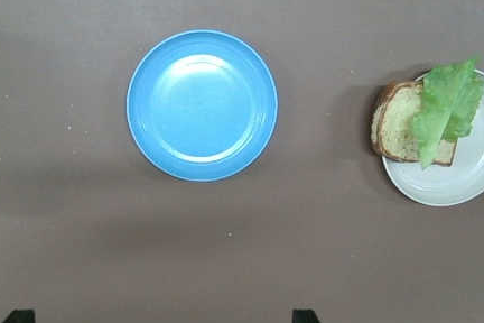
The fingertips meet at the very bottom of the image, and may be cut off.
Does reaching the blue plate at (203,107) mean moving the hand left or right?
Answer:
right
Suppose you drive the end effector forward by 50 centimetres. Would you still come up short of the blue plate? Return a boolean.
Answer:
False
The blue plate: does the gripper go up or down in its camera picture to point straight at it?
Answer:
up
